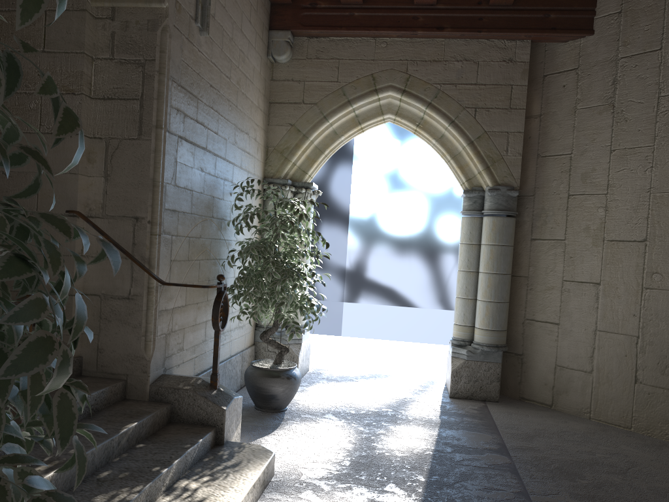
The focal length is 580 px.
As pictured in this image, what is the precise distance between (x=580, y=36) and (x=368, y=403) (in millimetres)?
3290

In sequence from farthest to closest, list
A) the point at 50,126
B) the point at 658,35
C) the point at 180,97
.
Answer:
the point at 658,35 > the point at 180,97 > the point at 50,126

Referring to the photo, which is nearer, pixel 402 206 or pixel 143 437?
pixel 143 437

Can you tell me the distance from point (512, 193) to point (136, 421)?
3372 millimetres

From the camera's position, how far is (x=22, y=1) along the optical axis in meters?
0.59

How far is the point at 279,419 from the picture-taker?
388 cm

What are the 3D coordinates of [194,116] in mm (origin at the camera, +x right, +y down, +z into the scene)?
(-812, -938, 3352)

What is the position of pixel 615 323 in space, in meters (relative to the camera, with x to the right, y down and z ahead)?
(2.07, 0.34, 4.26)

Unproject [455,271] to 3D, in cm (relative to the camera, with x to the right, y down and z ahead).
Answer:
(139, -7, 662)

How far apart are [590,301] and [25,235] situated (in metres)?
4.32

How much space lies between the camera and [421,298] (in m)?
6.68

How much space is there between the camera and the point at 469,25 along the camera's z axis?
4575mm

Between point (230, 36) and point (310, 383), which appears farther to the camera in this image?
point (310, 383)

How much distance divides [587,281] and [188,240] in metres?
3.00

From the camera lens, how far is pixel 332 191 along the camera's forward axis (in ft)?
22.2

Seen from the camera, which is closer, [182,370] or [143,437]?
[143,437]

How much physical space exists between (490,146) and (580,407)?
218 cm

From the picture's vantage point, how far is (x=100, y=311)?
3028mm

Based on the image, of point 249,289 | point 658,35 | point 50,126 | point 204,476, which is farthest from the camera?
point 658,35

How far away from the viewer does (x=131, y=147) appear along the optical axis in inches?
117

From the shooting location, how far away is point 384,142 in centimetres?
668

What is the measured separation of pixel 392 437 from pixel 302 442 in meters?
0.59

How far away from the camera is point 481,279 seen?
4.79 m
